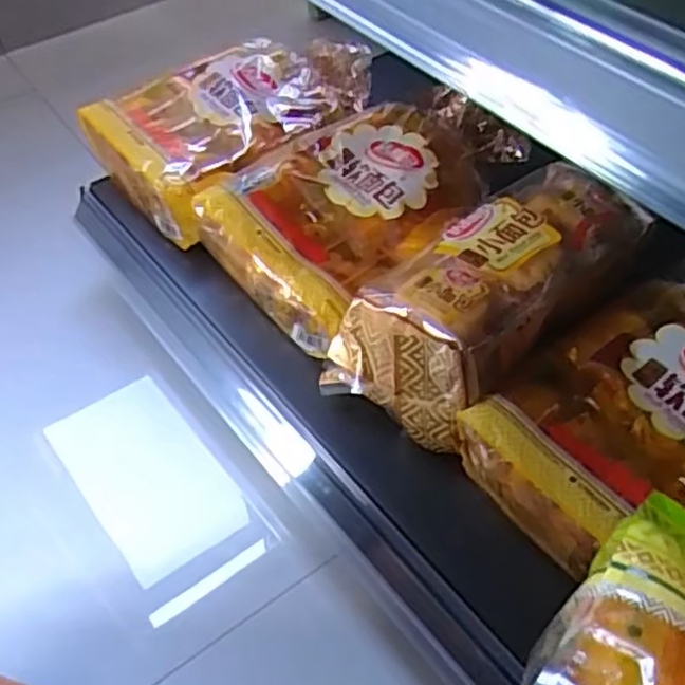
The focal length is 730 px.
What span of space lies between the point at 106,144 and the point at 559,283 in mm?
431

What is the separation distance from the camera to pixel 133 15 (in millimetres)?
1056

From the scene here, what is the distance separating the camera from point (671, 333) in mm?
496

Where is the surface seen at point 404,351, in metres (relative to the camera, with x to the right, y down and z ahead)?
(0.041, 0.006, 0.487)

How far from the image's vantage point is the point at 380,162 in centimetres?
59.7

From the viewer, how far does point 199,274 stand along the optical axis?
2.100ft

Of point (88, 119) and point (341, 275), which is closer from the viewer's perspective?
point (341, 275)

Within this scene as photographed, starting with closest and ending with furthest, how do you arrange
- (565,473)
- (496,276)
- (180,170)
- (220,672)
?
(565,473)
(496,276)
(220,672)
(180,170)

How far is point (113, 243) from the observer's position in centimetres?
70.0

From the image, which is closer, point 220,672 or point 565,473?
point 565,473

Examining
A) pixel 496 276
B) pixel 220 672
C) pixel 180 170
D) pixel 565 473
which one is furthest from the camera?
pixel 180 170

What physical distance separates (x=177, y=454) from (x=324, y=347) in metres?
0.200

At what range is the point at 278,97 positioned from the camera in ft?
2.247

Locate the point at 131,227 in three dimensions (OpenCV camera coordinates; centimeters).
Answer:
(-19.8, -10.8, 68.4)

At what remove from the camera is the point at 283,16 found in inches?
42.46

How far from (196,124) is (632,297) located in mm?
413

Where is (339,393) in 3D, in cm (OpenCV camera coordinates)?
(-0.2, 3.7, 53.1)

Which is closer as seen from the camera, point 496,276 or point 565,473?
point 565,473

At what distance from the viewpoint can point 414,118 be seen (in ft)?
2.060

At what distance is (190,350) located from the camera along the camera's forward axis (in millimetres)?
637

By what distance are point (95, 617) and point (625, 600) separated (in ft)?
1.389

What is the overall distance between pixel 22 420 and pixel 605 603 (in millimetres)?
552

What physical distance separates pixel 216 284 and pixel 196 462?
0.168m
